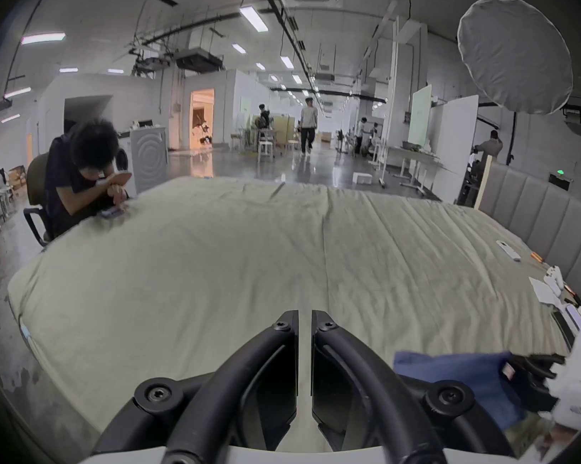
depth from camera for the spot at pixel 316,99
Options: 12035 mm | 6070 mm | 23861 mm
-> 6070 mm
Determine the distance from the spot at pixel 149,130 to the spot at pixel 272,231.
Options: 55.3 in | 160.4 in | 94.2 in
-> 94.2 in
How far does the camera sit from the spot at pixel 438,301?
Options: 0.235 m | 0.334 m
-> 0.334 m
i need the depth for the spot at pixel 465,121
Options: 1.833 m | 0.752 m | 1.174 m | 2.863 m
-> 1.833 m
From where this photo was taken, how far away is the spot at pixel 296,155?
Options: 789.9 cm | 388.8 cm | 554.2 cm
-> 554.2 cm
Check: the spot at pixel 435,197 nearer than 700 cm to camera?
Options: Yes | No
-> Yes
